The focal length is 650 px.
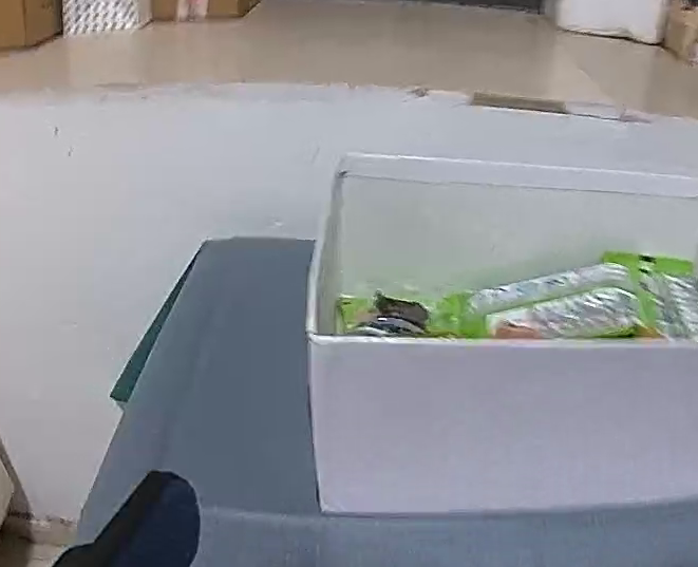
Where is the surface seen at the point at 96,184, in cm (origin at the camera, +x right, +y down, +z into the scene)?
(-25.5, -9.7, 61.1)

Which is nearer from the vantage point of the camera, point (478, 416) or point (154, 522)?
point (154, 522)

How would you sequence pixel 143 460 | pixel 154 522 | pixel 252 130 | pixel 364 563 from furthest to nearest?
pixel 252 130, pixel 143 460, pixel 364 563, pixel 154 522

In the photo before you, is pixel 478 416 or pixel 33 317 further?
pixel 33 317

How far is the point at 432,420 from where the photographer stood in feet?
0.96

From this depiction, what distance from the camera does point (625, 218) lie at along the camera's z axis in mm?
452

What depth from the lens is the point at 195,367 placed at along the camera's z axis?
435mm

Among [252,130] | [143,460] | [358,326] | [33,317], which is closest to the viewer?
[143,460]

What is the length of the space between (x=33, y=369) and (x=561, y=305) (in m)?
0.64

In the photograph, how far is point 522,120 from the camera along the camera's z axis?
557 mm

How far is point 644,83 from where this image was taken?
645mm

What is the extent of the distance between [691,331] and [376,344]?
26.5 centimetres

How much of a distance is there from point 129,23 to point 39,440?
570mm

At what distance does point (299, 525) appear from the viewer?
0.33 meters

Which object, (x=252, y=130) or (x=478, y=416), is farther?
(x=252, y=130)

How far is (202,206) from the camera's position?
0.62 m

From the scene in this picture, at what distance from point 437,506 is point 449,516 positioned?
1.0cm

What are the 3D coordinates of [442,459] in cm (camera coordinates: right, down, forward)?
(4.4, 8.6, 30.7)

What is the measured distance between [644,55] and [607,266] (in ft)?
1.64

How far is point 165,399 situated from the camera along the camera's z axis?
16.08 inches

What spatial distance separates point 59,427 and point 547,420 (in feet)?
2.35

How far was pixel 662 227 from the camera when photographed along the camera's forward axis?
45.3 centimetres

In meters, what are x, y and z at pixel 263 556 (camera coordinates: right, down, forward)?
(-0.048, 0.138, 0.311)
